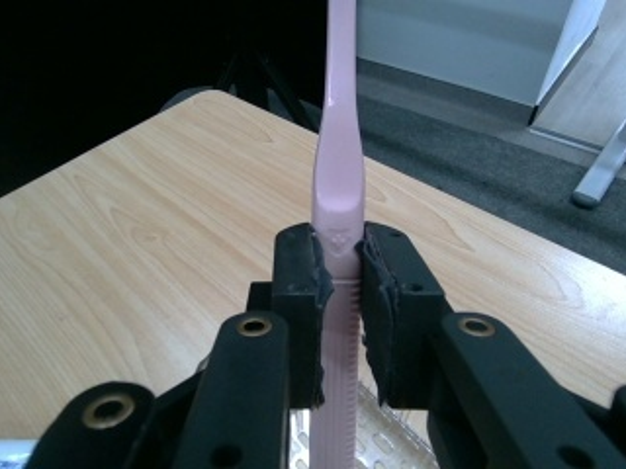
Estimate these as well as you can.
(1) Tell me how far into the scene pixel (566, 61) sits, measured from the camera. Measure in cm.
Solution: 146.8 centimeters
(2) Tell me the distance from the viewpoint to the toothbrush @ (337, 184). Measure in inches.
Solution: 3.9 inches
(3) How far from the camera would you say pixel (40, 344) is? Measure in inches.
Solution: 11.6 inches
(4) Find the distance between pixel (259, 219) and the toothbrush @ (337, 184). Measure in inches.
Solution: 10.8 inches
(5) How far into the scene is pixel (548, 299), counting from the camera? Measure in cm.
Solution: 30.5 centimeters
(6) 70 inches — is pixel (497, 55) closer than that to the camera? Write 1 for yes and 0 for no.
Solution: 1
